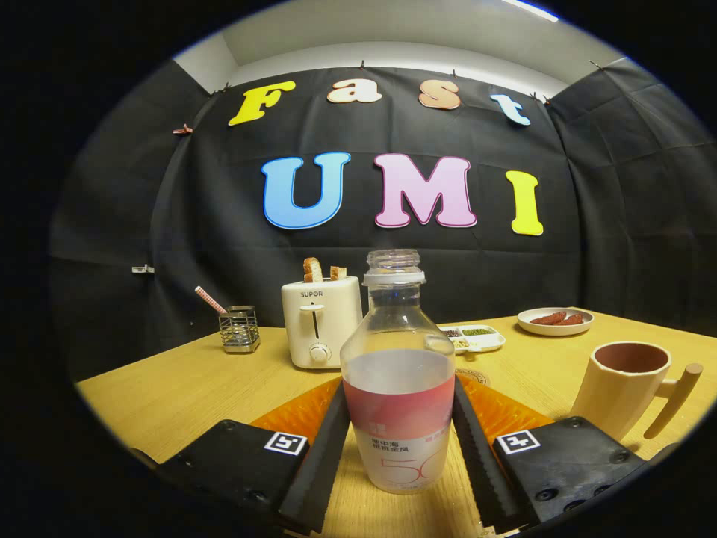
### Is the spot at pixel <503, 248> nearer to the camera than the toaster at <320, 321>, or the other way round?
the toaster at <320, 321>

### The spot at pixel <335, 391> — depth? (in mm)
approx. 119 mm

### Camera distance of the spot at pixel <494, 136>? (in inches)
approx. 30.1 in

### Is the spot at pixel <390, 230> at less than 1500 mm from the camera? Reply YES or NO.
YES

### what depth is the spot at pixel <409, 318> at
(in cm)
approx. 10.8 cm

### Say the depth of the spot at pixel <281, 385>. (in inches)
approx. 12.0 in

